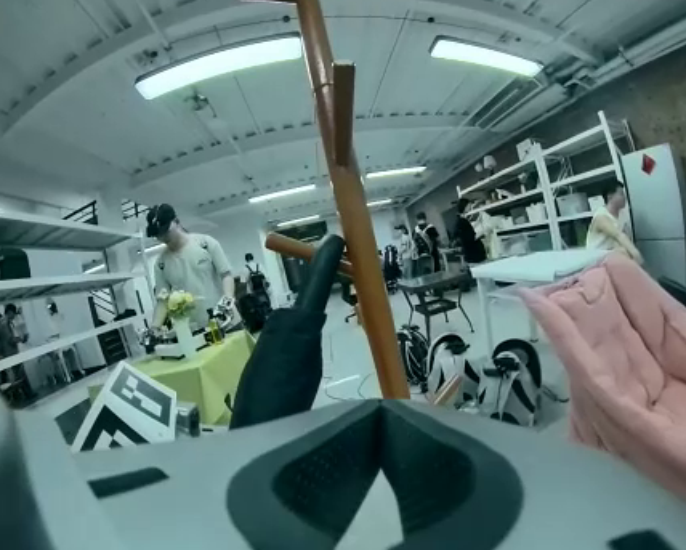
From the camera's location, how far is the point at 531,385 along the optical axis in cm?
87.0

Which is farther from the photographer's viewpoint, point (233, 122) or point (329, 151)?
point (233, 122)

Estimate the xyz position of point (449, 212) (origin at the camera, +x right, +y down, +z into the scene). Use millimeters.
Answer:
(2143, -1298, 4524)

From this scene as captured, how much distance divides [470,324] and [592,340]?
192.3cm

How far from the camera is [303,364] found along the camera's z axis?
188 millimetres

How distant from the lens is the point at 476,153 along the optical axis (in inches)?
147.39

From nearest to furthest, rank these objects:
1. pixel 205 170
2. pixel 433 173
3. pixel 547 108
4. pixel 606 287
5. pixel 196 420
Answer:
1. pixel 196 420
2. pixel 606 287
3. pixel 547 108
4. pixel 205 170
5. pixel 433 173

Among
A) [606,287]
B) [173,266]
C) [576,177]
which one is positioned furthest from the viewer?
[576,177]

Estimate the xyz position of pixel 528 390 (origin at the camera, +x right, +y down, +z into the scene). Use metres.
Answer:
(0.861, 0.557, 0.873)

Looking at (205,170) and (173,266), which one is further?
(205,170)

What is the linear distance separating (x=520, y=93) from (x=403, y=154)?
94.80 inches

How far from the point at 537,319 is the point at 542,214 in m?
2.86

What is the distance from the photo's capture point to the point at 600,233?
1372 mm

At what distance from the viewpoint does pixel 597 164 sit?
1.76m

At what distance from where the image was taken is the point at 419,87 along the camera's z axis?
2284 millimetres

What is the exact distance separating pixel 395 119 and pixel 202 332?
3.25 metres

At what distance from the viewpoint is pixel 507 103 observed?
2187 millimetres

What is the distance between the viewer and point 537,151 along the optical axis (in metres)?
2.13

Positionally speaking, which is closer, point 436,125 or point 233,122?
point 233,122

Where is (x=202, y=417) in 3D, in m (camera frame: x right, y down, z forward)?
(-0.604, 0.584, 0.879)

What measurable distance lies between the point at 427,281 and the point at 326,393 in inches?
54.52

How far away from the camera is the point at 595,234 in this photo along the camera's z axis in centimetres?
141.7

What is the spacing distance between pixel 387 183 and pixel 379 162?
1.421ft
